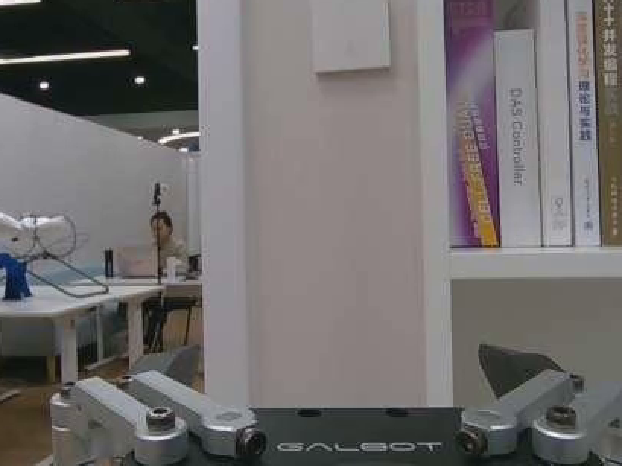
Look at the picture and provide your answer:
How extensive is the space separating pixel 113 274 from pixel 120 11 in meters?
3.099

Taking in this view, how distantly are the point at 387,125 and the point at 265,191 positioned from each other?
0.544 ft

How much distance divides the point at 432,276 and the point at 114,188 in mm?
5607

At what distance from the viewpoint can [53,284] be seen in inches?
124.00

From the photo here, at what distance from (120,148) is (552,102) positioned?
5.725 m

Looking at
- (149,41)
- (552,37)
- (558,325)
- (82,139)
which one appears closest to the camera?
(552,37)

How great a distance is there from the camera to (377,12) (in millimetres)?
634

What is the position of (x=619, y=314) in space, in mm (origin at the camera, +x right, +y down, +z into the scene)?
(346, 91, 633)

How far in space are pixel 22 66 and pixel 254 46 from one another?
6422mm

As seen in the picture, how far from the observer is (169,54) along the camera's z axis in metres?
5.791

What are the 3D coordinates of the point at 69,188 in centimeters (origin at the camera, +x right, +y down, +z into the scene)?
(-220.6, -41.3, 491.0)

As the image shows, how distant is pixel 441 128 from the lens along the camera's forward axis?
1.331 ft

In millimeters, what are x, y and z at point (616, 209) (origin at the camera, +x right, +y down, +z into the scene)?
(244, -20, 445)

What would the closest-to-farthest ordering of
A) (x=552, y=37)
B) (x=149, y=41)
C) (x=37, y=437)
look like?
1. (x=552, y=37)
2. (x=37, y=437)
3. (x=149, y=41)

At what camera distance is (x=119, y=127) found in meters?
5.778

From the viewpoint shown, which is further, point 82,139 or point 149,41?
point 149,41

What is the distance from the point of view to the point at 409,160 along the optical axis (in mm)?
646

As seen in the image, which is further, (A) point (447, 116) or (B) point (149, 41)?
(B) point (149, 41)

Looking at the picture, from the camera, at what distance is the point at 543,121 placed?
44.9cm

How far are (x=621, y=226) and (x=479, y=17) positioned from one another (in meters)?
0.205

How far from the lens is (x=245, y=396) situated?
0.685m

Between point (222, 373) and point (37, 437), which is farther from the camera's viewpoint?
point (37, 437)

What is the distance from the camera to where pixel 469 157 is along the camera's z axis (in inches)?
18.20
